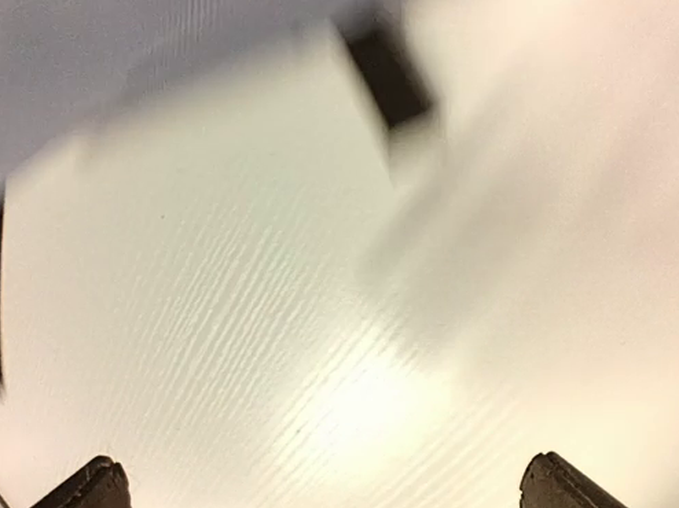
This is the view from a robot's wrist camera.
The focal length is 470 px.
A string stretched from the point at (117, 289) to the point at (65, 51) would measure 16 centimetres.
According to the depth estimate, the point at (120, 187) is 23 centimetres from the camera.
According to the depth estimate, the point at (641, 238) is 15 centimetres from the camera.
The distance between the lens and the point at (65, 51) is 24 centimetres.
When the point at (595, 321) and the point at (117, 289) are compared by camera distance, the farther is the point at (117, 289).
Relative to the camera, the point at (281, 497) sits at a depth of 22 centimetres.
